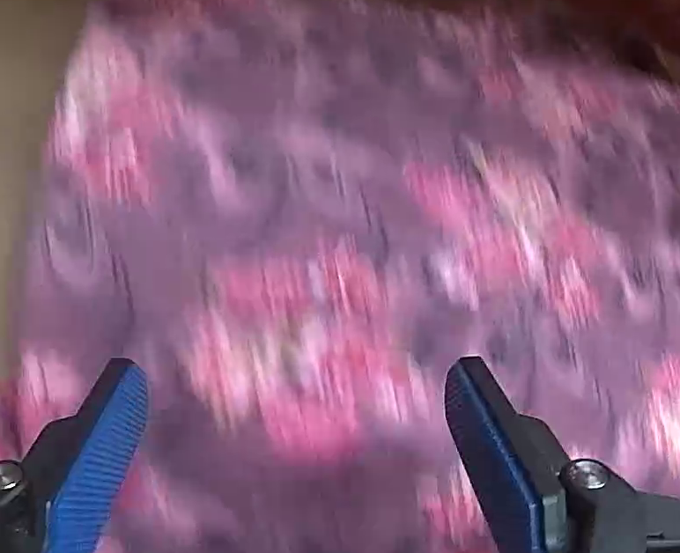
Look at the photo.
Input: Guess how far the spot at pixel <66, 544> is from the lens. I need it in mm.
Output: about 69 mm
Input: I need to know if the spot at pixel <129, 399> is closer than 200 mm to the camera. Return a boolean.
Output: true
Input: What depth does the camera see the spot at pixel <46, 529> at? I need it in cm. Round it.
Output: about 7 cm
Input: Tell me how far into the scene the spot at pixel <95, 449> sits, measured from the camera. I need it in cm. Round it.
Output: about 9 cm
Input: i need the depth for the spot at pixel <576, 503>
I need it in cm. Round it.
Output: about 7 cm
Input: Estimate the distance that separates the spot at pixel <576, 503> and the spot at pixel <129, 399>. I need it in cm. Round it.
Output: about 9 cm
